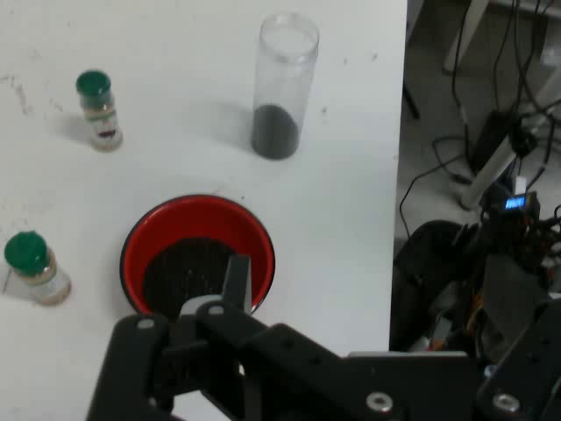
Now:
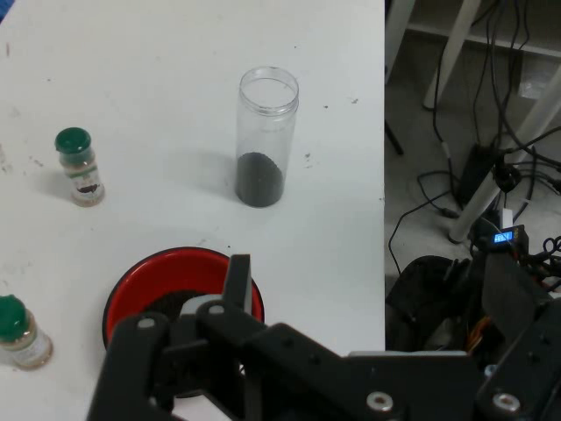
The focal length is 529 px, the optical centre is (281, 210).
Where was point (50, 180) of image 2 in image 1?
[69, 123]
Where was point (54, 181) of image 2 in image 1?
[74, 125]
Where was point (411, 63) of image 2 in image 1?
[433, 24]
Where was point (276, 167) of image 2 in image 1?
[292, 120]
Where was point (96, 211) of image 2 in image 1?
[114, 156]
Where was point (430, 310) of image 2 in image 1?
[437, 272]
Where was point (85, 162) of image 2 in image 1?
[105, 107]
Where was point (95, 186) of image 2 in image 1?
[113, 131]
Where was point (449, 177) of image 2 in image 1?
[464, 143]
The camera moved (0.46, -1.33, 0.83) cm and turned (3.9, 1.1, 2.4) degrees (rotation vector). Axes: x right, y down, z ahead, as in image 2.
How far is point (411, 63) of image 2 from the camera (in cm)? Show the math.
Same point in image 1: (433, 24)
Lens distortion: small
With the camera's turn undone = (433, 24) rotated by (-3.9, -1.1, -2.4) degrees = (412, 59)
Disparity in y = 59 - 63 = -4 px, too small to triangulate
Depth by eye ≈ 163.5 cm
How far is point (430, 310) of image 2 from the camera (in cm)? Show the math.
Same point in image 1: (437, 272)
Lens distortion: small
With the camera's turn undone = (437, 272) rotated by (-3.9, -1.1, -2.4) degrees = (431, 302)
Disparity in y = 302 - 310 = -8 px, too small to triangulate
Depth by eye ≈ 104.8 cm
